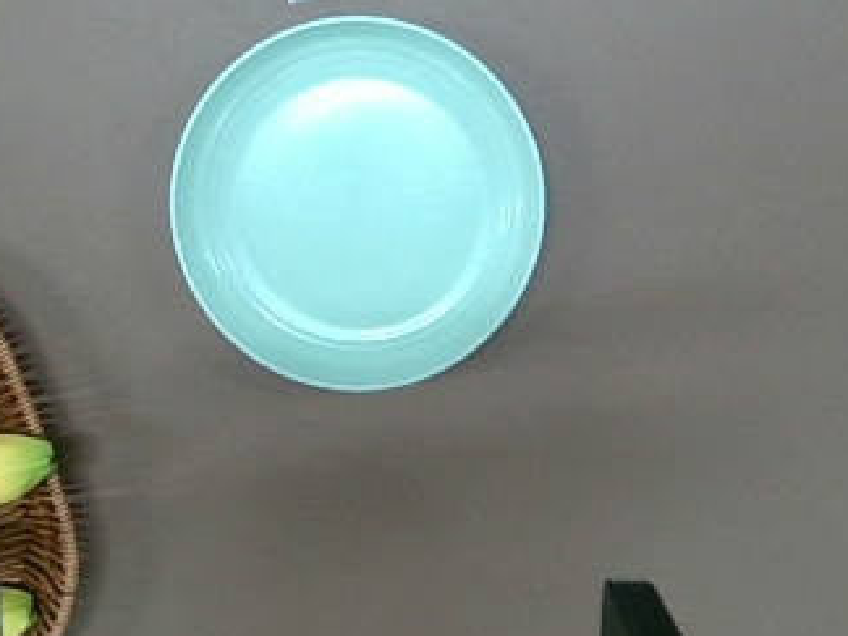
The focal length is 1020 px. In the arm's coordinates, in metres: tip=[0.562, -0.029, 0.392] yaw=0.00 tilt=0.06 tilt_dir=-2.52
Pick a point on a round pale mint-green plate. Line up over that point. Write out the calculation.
Round pale mint-green plate: at (357, 194)
Going straight down, the gripper lands at: (385, 245)
Error right in the picture ≈ -0.014 m
Error up in the picture ≈ 0.027 m
Picture right, in the arm's axes = (cos(yaw), sin(yaw)) = (cos(0.00), sin(0.00)) = (1.000, 0.000)
Picture up, in the arm's axes = (-sin(yaw), cos(yaw)) = (0.000, 1.000)
Move = error right × picture right + error up × picture up = -0.014 × (1.000, 0.000) + 0.027 × (0.000, 1.000) = (-0.014, 0.027) m
New position = tip + move = (0.562, -0.029) + (-0.014, 0.027) = (0.548, -0.002) m
Distance to move = √((-0.014)² + 0.027²) = 0.030 m
Already lined up (within 0.02 m)? 0.030 ≥ 0.02, so no
